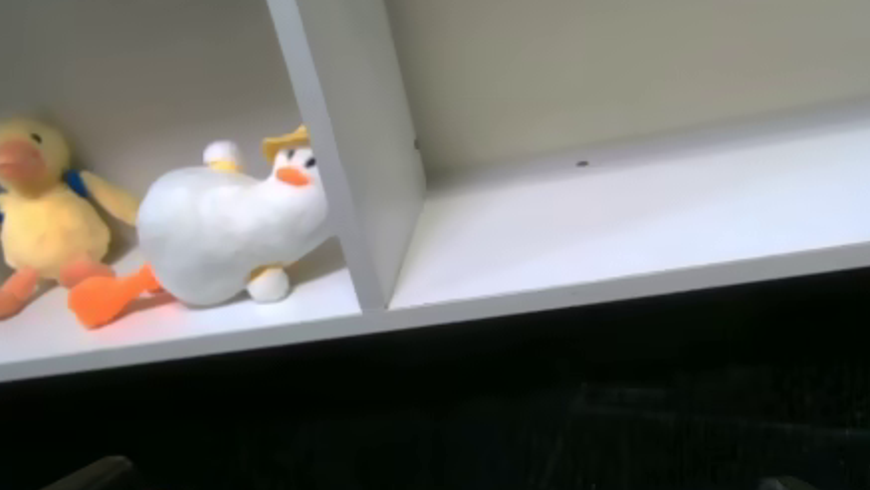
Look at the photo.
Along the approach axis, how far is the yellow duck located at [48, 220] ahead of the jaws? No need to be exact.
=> Roughly 31 centimeters ahead of the tips.
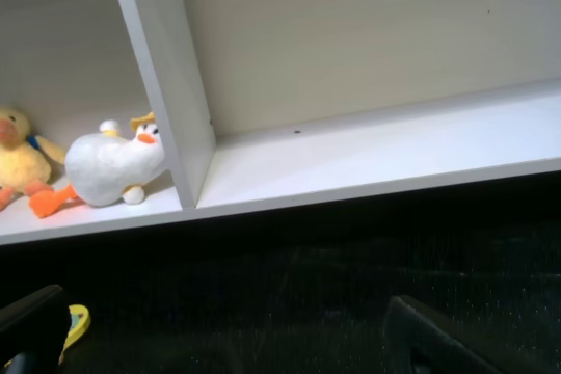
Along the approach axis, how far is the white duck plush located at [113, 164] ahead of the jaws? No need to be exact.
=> Roughly 23 centimeters ahead of the tips.
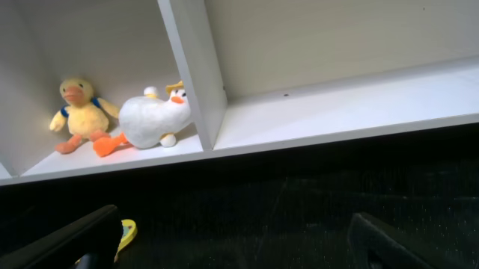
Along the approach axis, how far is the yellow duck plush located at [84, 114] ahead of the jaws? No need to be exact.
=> Roughly 31 centimeters ahead of the tips.
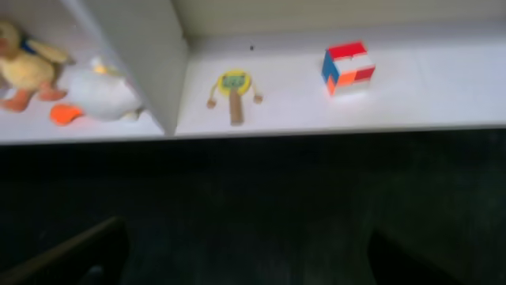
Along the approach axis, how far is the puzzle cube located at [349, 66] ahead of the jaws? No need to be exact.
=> Roughly 28 centimeters ahead of the tips.
